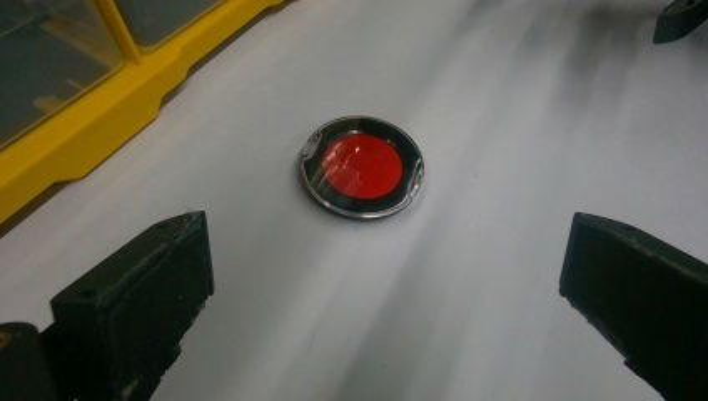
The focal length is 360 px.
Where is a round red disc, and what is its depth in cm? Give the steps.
Position in the image: (363, 166)
Opposite edges: (323, 166), (401, 166)
Span in the image = 401 - 323 = 78 px
Physical span ≈ 4.1 cm
Distance from the camera = focal length * physical span / span in the image = 360 * 4.1 / 78 = 18.9 cm
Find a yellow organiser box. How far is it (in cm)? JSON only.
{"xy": [97, 55], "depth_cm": 16.8}
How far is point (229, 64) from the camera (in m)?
0.230
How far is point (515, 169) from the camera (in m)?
0.205
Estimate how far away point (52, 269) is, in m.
0.152
